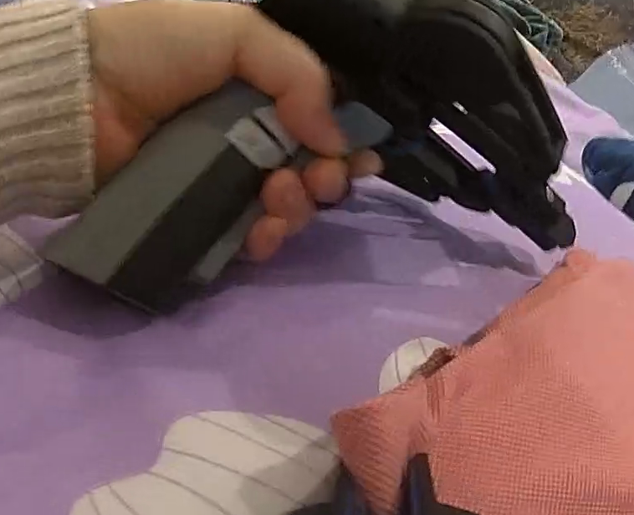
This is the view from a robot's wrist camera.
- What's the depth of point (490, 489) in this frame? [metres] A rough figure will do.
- 0.12 metres
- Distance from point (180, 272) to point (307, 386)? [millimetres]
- 51 millimetres
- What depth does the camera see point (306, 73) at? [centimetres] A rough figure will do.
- 15 centimetres
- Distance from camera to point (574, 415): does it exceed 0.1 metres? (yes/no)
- yes
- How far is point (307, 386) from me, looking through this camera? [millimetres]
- 150 millimetres
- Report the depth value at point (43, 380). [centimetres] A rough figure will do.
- 12 centimetres
